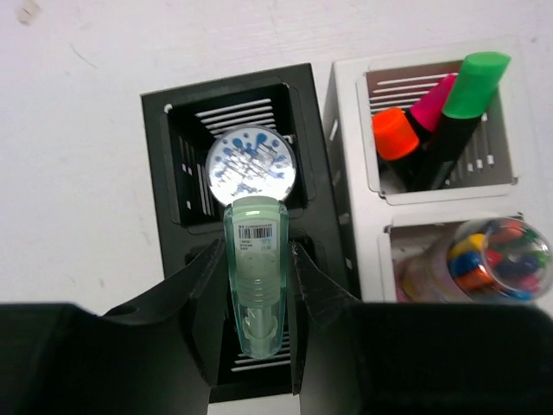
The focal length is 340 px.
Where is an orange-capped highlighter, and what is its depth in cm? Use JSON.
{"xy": [398, 143], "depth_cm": 22.2}
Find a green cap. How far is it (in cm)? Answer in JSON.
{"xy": [482, 68], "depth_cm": 17.9}
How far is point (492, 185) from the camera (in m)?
0.206
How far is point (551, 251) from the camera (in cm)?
16.5
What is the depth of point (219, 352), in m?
0.109
